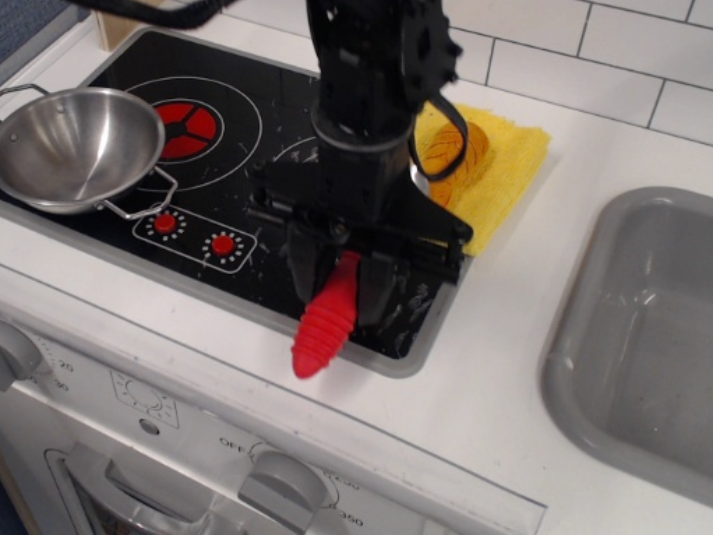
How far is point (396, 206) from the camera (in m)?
0.361
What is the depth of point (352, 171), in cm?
34.1
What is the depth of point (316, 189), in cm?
36.8
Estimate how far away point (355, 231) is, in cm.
37.5
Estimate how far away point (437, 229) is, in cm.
35.1
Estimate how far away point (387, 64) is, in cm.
30.0
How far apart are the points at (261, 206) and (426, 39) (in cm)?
12.2
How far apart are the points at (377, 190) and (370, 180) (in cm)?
0.6
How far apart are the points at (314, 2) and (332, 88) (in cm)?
3.3
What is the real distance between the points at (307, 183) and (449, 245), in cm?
6.6
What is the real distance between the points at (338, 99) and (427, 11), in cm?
5.1
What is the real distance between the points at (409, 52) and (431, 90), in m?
0.034
